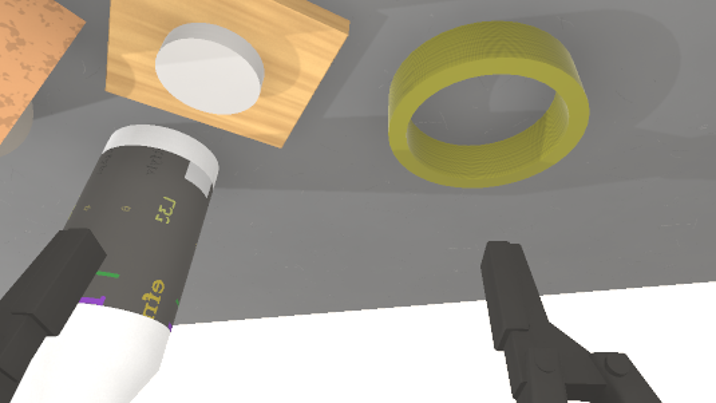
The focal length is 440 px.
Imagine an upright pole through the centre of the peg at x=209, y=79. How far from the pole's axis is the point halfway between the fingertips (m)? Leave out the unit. 0.054
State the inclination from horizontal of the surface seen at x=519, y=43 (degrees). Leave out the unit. 90
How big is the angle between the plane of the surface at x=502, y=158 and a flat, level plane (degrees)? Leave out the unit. 90
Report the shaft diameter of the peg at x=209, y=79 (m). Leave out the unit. 0.044
